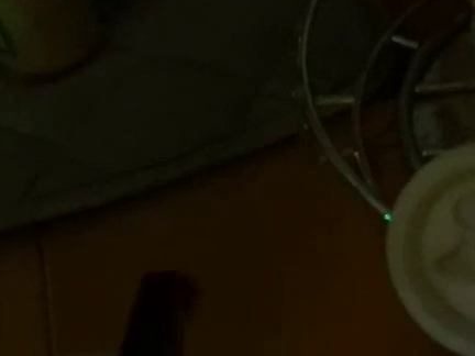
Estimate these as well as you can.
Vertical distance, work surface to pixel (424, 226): 10.4 centimetres
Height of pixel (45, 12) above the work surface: 3.5 centimetres
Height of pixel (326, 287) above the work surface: 0.0 centimetres
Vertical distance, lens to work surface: 21.4 centimetres
